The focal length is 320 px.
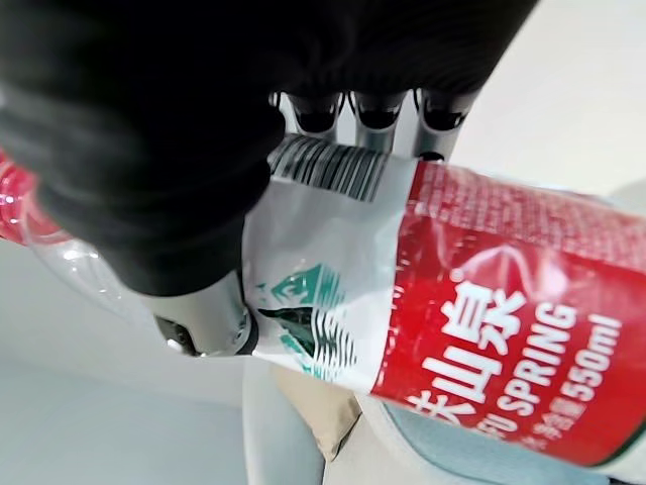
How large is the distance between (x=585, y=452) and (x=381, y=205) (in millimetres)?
76

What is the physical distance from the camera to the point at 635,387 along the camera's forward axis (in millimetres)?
68

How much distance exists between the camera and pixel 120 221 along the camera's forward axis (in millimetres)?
51

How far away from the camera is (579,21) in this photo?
273mm

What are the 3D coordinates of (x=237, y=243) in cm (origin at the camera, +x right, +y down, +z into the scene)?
(-1.6, -0.3, 7.2)

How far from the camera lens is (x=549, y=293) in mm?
68

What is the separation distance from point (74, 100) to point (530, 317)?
0.295ft

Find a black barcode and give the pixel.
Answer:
(333, 166)

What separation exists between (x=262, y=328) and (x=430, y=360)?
0.045 m

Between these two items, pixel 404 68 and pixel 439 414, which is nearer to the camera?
pixel 404 68

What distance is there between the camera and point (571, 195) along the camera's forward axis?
0.275 feet

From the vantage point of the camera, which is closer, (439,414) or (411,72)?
(411,72)

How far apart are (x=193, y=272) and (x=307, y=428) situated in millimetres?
947

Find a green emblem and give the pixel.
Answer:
(304, 303)

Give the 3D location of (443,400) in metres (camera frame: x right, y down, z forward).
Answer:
(0.036, 0.038, 0.084)

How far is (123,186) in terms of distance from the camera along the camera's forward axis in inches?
1.89

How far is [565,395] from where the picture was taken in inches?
2.86

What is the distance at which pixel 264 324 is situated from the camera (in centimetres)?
8.9

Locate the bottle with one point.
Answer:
[454,303]
